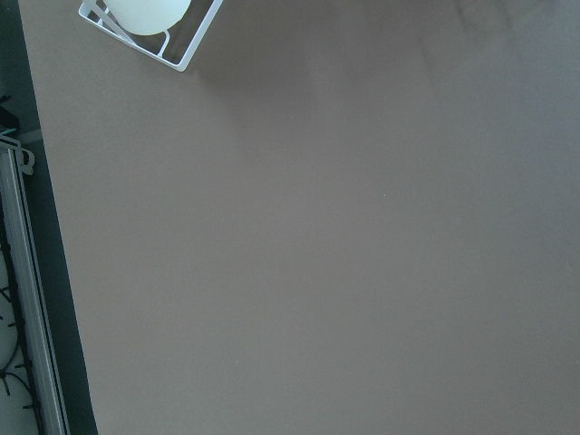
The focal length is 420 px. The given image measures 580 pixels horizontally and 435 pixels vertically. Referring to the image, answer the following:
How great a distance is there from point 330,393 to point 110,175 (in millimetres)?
317

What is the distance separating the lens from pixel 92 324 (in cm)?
43.2

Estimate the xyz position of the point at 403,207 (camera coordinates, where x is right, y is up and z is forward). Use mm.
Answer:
(111, 13, 413)

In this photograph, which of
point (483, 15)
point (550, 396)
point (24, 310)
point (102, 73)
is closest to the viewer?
point (550, 396)

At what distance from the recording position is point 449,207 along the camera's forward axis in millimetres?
408

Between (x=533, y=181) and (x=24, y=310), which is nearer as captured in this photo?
(x=533, y=181)

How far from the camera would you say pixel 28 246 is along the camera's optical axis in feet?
4.056

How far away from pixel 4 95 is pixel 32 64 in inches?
45.63

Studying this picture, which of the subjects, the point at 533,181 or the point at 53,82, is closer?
the point at 533,181

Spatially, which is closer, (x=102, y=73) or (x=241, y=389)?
(x=241, y=389)

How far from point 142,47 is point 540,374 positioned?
50.9cm

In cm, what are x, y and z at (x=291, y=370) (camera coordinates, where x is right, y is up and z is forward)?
(0.1, -14.8, 41.6)

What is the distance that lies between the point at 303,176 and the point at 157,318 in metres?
0.208

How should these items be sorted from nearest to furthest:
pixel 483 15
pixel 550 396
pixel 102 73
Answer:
pixel 550 396 → pixel 483 15 → pixel 102 73

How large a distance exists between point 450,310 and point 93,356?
1.176ft

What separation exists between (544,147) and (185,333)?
39.6cm

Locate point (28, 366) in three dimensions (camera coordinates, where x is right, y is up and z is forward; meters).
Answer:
(-0.757, -0.424, 1.213)

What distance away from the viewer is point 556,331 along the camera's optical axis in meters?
0.391

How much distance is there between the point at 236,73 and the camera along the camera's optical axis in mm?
439

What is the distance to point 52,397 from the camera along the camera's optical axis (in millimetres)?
1211

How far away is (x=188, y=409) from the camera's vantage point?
0.423 m

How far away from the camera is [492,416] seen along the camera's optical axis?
1.290 feet

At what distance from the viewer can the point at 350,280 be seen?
0.415 metres
